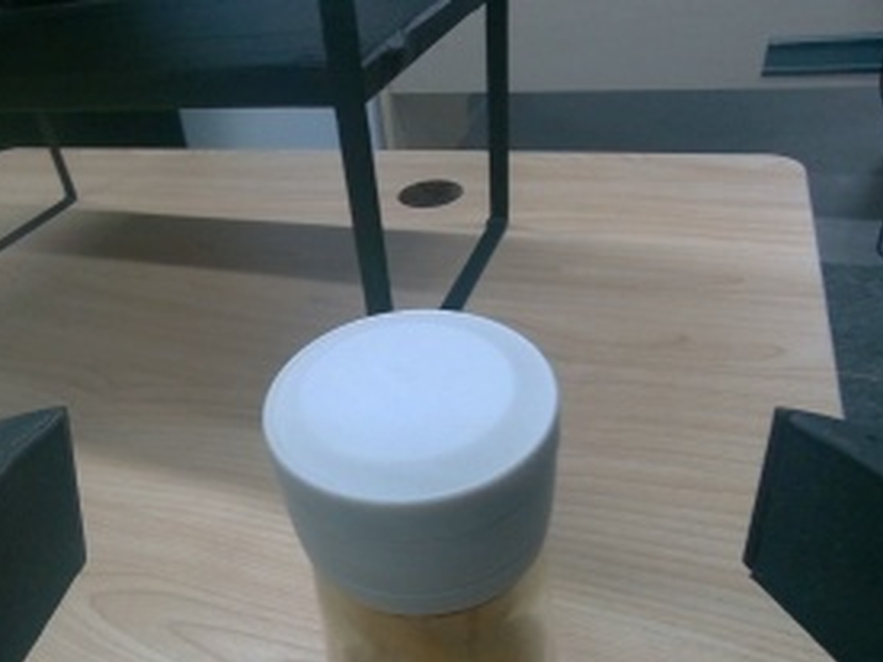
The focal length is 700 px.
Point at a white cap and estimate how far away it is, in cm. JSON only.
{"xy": [411, 414], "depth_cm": 17.3}
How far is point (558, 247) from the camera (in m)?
0.551
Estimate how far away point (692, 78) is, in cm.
148.7
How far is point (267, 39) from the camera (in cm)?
36.8
